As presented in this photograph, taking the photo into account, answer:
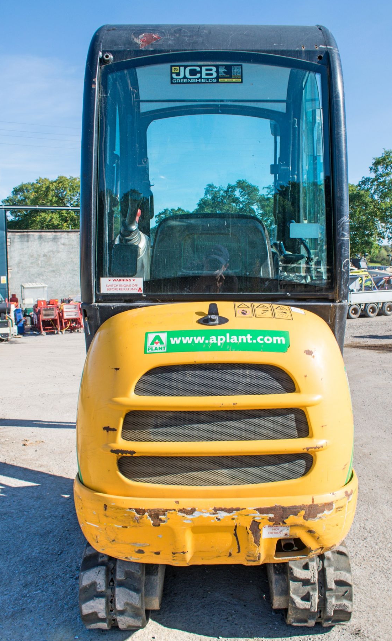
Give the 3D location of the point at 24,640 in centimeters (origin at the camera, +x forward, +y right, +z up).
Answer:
(281, -92, -171)

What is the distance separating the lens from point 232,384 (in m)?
2.45

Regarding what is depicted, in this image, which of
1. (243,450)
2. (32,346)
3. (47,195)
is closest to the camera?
(243,450)

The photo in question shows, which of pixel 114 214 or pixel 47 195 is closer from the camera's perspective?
pixel 114 214

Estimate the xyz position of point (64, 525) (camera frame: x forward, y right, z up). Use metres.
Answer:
(4.17, -1.04, -1.63)

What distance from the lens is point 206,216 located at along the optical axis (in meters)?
3.02

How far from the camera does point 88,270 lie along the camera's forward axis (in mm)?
2939

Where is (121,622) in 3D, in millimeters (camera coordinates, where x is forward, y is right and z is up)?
(2750, -391, -1582)

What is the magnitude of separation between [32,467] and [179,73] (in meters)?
4.27

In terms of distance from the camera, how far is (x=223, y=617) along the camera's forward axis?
2.98m

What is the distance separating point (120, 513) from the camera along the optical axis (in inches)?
95.6

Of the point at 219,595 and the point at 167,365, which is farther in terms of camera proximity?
the point at 219,595

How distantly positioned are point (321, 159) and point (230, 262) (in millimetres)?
782

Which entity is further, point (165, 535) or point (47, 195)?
point (47, 195)

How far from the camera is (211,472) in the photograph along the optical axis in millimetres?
2446

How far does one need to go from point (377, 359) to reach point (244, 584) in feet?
32.7

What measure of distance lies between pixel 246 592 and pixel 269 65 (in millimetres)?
3145

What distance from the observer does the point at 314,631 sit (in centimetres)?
286

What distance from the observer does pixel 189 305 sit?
278 centimetres

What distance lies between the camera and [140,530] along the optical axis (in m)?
2.42

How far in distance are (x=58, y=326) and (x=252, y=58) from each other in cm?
2077

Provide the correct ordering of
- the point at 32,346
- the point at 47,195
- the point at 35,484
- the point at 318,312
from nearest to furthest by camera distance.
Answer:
the point at 318,312 → the point at 35,484 → the point at 32,346 → the point at 47,195

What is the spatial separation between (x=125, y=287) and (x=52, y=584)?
78.1 inches
